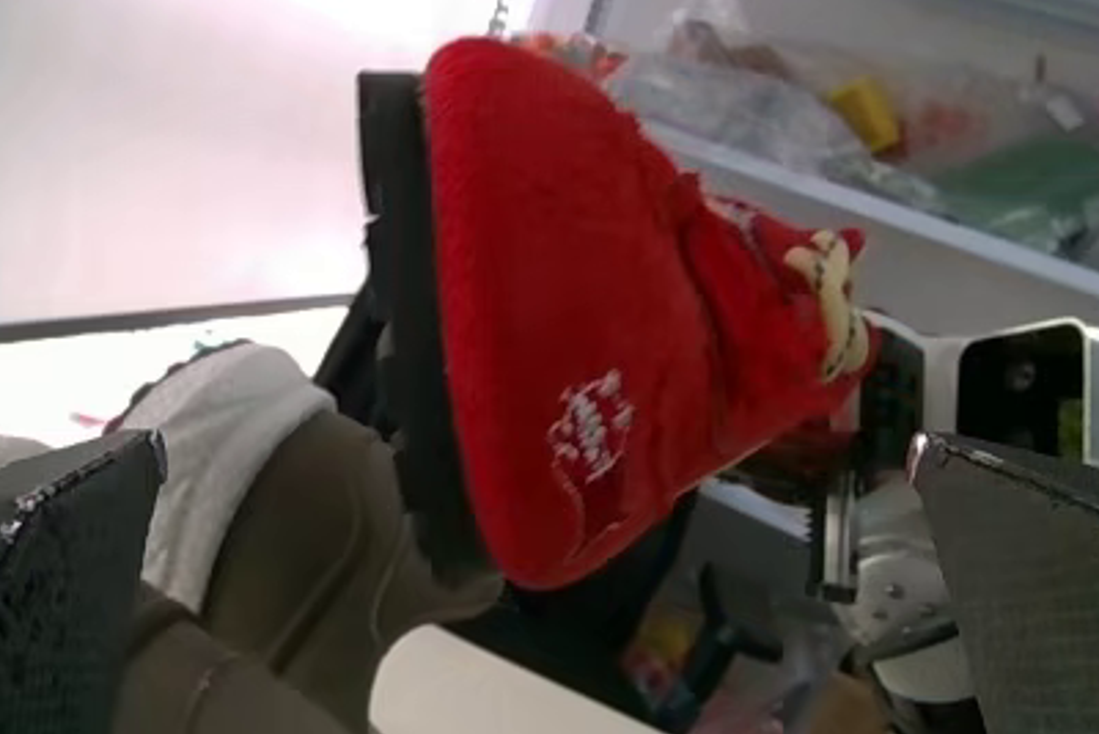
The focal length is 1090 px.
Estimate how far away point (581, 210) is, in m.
0.141
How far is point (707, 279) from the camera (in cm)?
16.8
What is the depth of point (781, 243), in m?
0.186
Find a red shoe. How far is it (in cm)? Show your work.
Pixel: (605, 334)
Edge pixels: (603, 94), (641, 532)
Apparent size = sqrt((641 - 603)**2 + (532 - 94)**2) = 440 px
Actual size ~ 6.1 cm
Distance from the camera = focal length * actual size / apparent size = 1090 * 6.1 / 440 = 15.1 cm
